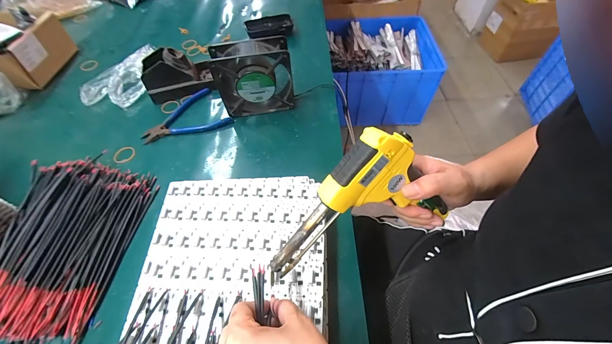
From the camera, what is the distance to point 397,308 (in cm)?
36.7

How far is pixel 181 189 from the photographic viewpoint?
36.5cm

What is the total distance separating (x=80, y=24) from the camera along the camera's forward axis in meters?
0.77

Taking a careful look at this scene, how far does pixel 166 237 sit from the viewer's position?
0.32 m

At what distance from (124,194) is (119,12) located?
27.77 inches

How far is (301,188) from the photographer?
0.35 m

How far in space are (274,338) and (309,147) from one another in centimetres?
30.1

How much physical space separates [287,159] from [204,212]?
0.498 ft

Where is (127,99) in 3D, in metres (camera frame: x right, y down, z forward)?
(-0.344, -0.141, 0.516)

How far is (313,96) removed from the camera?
0.50m

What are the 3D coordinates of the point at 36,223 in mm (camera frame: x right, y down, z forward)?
(-346, 66, 342)

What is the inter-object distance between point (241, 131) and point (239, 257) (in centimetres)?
23.9

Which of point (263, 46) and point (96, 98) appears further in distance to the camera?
point (96, 98)

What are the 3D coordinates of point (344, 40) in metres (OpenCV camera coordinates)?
(0.236, -0.810, 1.643)

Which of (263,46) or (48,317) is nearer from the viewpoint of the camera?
(48,317)

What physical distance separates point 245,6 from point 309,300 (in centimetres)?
79.2

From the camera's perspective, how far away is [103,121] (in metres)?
0.53

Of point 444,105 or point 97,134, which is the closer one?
point 97,134

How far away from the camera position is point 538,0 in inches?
62.69

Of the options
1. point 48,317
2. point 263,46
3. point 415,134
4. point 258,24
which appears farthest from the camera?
point 415,134

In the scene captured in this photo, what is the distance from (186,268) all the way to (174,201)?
0.327ft

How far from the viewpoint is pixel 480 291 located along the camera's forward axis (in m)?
0.21

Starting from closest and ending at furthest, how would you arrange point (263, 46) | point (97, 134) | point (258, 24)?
point (263, 46)
point (97, 134)
point (258, 24)
